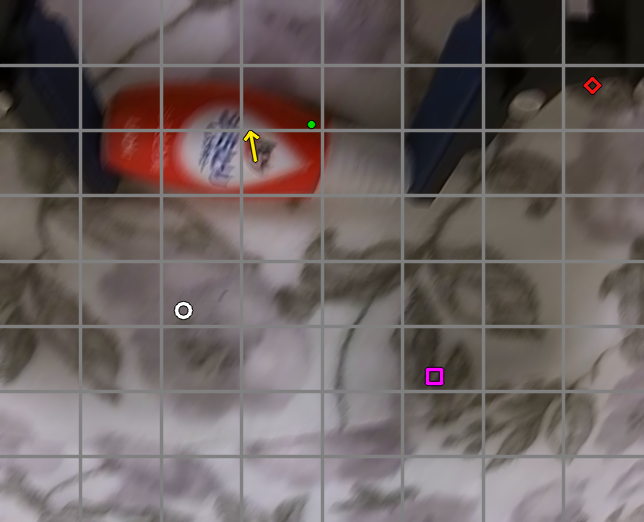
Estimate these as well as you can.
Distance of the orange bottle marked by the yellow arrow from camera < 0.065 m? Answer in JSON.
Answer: {"answer": false}
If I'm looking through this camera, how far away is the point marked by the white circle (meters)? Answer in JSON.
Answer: {"answer_m": 0.138}
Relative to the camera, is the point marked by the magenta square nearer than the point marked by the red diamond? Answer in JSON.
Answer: {"answer": false}
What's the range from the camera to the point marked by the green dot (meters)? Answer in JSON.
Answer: {"answer_m": 0.103}
